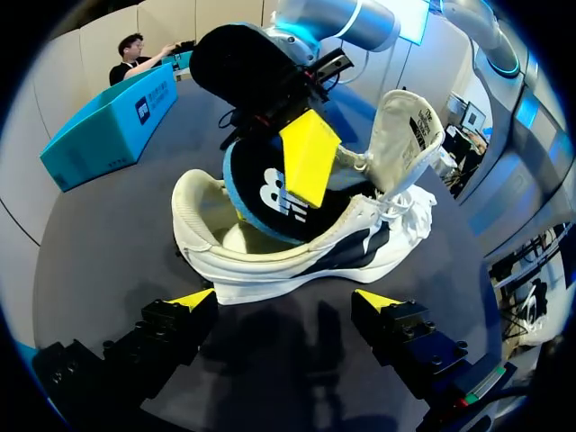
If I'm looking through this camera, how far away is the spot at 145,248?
189 mm

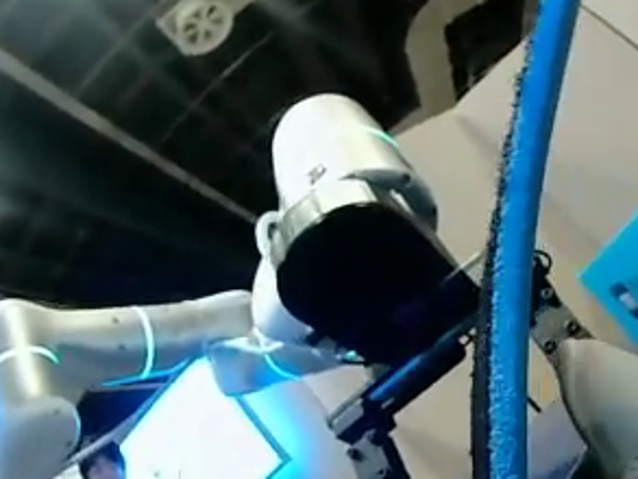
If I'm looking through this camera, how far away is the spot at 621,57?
1603 mm

